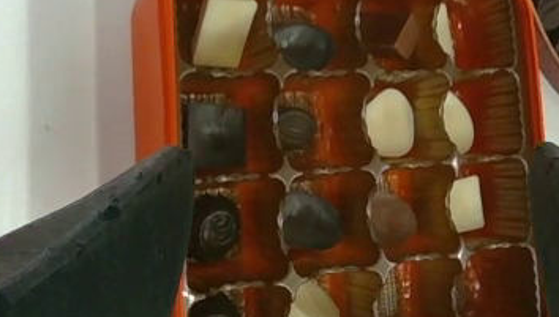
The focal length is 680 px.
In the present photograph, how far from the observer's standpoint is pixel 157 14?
10.44 inches

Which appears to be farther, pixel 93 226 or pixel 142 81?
pixel 142 81

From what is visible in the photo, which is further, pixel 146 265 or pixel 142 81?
pixel 142 81

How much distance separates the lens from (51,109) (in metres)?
0.295

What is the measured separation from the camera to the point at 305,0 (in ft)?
0.989

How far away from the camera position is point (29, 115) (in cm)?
29.2

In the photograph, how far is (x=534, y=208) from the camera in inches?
5.44

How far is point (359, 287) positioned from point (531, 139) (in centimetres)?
11.1

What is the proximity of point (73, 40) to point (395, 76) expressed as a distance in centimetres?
14.4

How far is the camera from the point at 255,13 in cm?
29.7

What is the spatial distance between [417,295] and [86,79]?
0.173 metres

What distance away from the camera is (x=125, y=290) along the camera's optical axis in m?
0.112

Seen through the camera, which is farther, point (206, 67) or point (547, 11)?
point (547, 11)

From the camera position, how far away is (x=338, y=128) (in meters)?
0.316

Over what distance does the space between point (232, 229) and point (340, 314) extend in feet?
0.195

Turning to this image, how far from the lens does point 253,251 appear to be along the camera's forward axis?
12.02 inches

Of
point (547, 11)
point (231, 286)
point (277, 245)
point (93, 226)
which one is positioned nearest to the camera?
point (93, 226)

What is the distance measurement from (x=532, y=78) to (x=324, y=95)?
0.344 feet

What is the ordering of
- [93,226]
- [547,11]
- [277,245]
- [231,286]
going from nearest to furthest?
[93,226]
[231,286]
[277,245]
[547,11]

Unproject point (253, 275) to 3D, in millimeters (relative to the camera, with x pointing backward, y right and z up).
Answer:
(-303, -10, -49)

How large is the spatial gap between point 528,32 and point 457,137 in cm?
6.4

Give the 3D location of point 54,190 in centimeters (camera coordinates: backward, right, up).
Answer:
(-29.6, -9.1, -1.2)

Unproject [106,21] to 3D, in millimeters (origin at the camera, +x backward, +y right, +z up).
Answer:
(-304, -74, 60)
